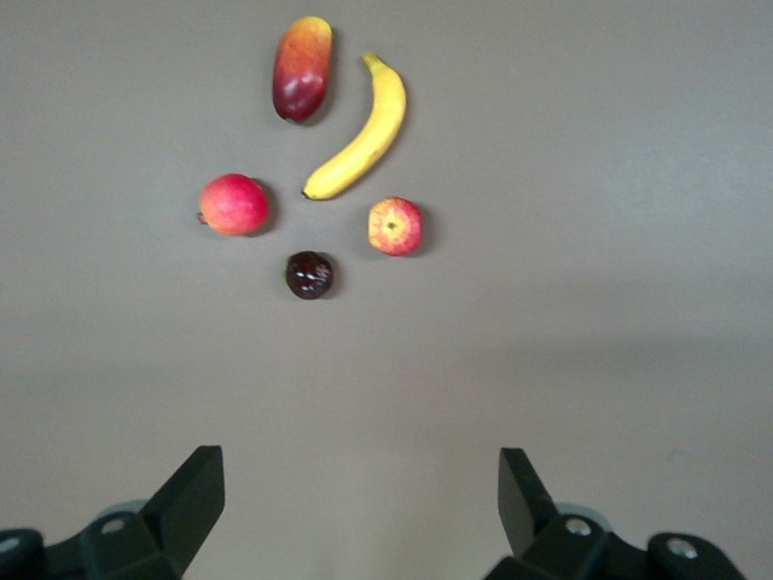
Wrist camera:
Left or right: where is the apple at (395, 216) relative to the jaws?
=> right
Approach-axis distance from fingertips to the apple at (395, 216), please. Measure in millimeters. Digits only.
=> 381
In the gripper's frame of reference, is the apple at (395, 216) up or down from the jaws' axis, and how much, in millimeters? Digits only. Positive means up.
=> 118
